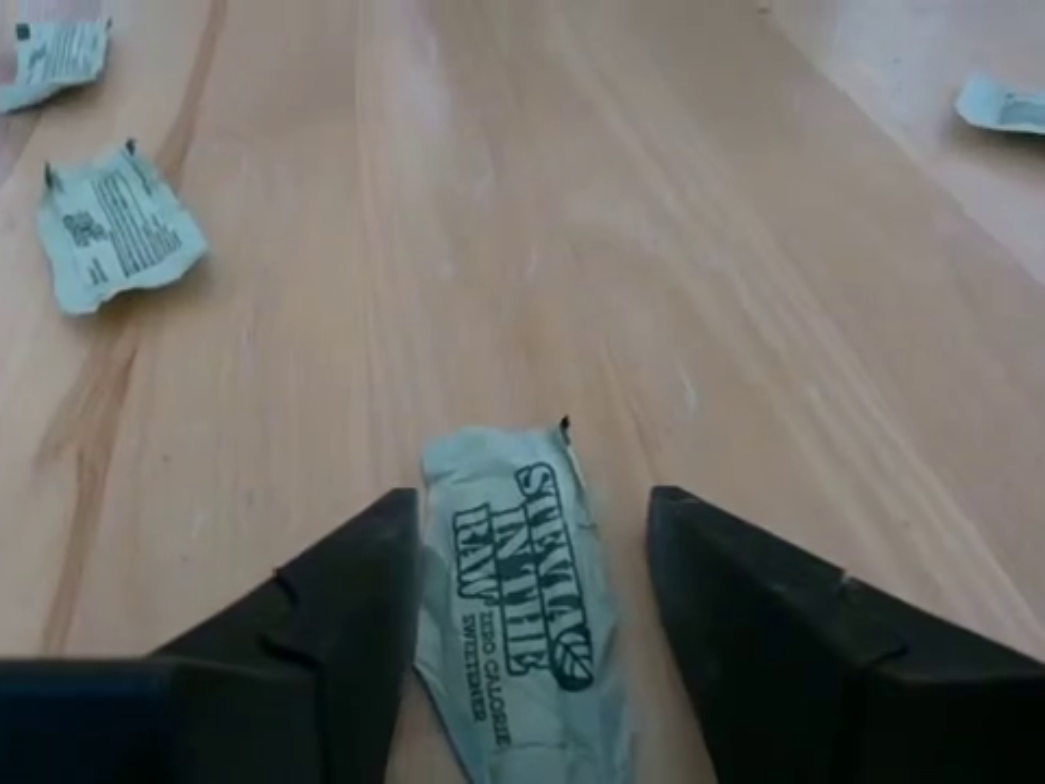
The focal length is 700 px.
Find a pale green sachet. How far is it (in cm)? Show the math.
Position in the image: (118, 229)
Endpoints: (47, 247), (176, 201)
Size in the image = √((176 - 47)² + (247 - 201)²) = 137 px
Physical size ≈ 3.3 cm
Distance = focal length · physical size / size in the image = 700 · 3.3 / 137 = 16.9 cm
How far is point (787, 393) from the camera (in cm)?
12.8
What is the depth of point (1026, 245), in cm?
14.4
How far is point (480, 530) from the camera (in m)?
0.11
